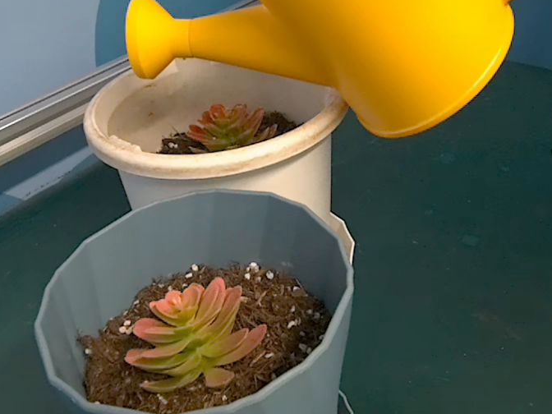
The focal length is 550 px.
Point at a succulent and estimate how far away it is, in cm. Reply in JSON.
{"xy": [198, 340], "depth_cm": 24.6}
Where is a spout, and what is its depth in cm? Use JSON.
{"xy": [242, 39], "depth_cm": 28.9}
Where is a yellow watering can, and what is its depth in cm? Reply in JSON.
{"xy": [384, 16], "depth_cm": 23.2}
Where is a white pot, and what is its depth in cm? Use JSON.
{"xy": [138, 111], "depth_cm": 38.2}
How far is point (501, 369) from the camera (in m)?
0.34
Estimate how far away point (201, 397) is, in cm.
23.3
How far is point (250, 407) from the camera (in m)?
0.19
